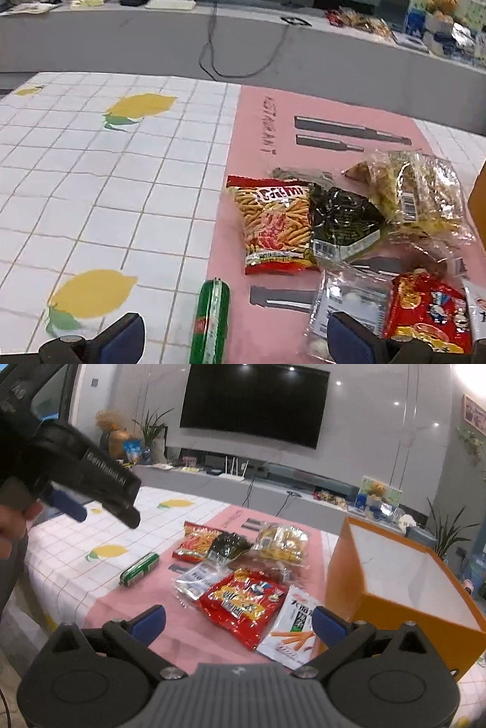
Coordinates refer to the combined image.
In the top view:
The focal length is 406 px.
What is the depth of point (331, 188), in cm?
36.1
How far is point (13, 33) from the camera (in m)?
1.457
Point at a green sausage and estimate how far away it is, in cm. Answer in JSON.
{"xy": [208, 333], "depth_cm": 25.7}
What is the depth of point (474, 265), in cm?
36.3
